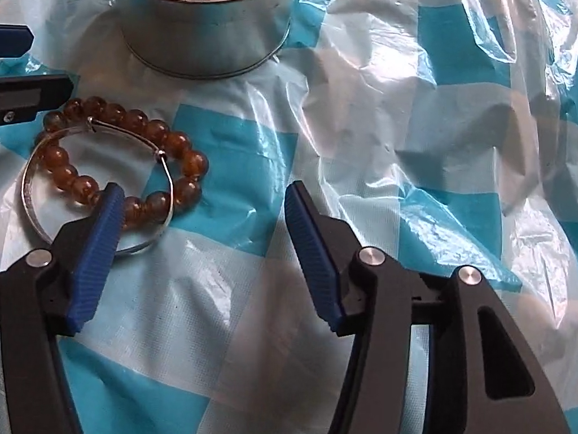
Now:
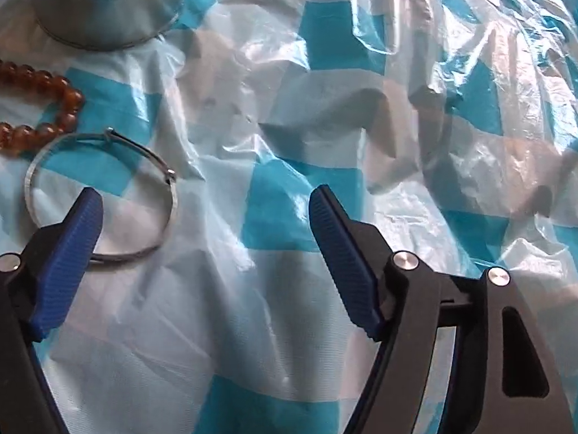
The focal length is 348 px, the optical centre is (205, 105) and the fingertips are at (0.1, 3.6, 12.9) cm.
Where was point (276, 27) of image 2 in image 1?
[395, 38]
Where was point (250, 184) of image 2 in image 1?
[399, 222]
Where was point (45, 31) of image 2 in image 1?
[141, 61]
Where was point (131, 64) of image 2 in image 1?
[253, 96]
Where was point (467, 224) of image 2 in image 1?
out of view
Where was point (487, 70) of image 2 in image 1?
out of view
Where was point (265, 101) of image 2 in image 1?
[400, 126]
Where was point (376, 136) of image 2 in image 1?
[507, 154]
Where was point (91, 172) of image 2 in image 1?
[227, 227]
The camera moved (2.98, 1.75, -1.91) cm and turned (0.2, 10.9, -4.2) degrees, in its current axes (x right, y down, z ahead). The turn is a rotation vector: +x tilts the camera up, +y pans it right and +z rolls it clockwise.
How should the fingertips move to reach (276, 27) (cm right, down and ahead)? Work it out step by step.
Match in image 1: (395, 38)
Lens distortion: too large to triangulate
Estimated depth ≈ 20.1 cm
Right of the camera ≈ 4.3 cm
Down from the camera ≈ -4.7 cm
From the fingertips = (right, down, depth) − fingertips = (4.3, -4.7, 20.1) − (0.1, 3.6, 12.9) = (4.2, -8.3, 7.2) cm
Between the fingers? no
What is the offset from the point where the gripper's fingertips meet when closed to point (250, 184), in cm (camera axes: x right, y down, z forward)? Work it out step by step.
Match in image 1: (399, 222)
Lens distortion: too large to triangulate
Estimated depth ≈ 14.3 cm
Right of the camera = (x − centre x) × depth / focal length = (250 − 205) × 14.3 / 348 = 1.8 cm
Down from the camera = (y − centre y) × depth / focal length = (184 − 105) × 14.3 / 348 = 3.2 cm
From the fingertips = (right, down, depth) − fingertips = (1.8, 3.2, 14.3) − (0.1, 3.6, 12.9) = (1.7, -0.4, 1.4) cm
Between the fingers? maybe
